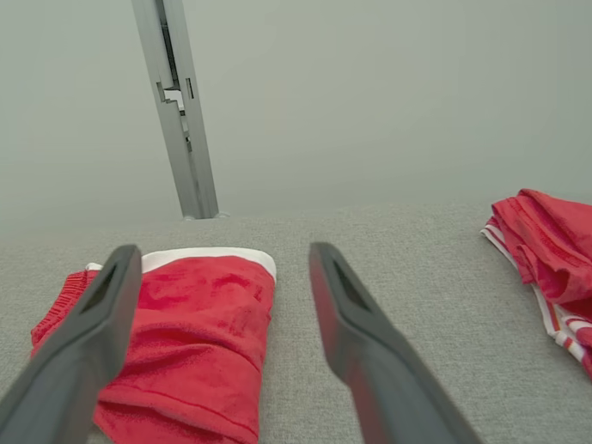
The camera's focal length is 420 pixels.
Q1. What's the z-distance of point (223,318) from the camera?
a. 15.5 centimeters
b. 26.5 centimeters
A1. b.

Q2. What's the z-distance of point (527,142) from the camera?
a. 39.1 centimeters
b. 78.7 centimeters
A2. b.

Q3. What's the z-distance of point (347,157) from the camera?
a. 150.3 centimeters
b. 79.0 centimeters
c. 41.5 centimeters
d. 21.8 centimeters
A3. b.

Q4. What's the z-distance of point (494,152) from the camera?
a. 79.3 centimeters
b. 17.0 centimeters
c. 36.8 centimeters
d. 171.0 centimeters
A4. a.

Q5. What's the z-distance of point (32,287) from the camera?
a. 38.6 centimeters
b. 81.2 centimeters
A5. a.

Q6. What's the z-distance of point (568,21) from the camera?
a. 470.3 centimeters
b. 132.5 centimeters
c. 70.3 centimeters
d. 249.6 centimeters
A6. c.

